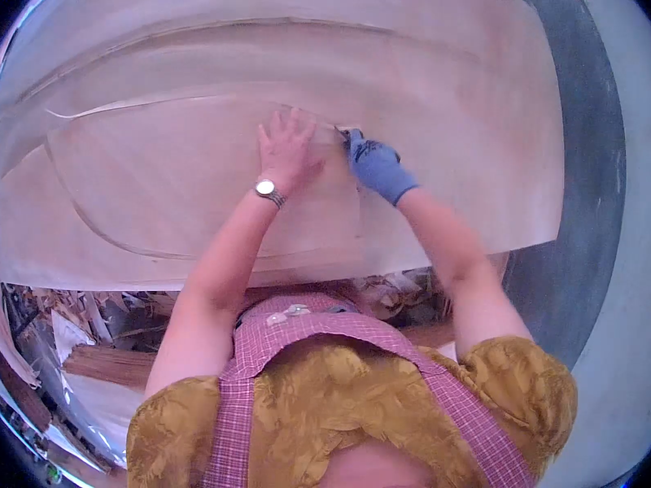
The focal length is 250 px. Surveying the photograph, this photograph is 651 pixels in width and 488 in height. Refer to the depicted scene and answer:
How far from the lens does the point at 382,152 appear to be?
0.42 meters

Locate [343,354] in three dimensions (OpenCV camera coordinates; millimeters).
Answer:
(16, 99, 208)

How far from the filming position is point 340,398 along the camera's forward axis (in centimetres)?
18.8

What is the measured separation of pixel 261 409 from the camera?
0.534 ft

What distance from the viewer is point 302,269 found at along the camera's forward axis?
0.57 meters

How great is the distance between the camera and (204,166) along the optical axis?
0.42 m

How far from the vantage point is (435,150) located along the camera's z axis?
52.8 centimetres

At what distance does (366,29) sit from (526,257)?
79.17 inches

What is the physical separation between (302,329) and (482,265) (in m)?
0.27

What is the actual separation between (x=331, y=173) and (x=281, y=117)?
0.15 m

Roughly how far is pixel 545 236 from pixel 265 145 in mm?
1147

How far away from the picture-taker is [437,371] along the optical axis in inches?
8.65

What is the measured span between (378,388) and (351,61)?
560 millimetres

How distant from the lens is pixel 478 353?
0.21 metres

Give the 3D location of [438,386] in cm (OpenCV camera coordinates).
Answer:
(10.8, 14.0, 19.7)

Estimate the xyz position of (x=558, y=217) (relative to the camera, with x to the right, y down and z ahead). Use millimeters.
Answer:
(1097, -110, 788)

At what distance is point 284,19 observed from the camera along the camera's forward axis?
0.36 m
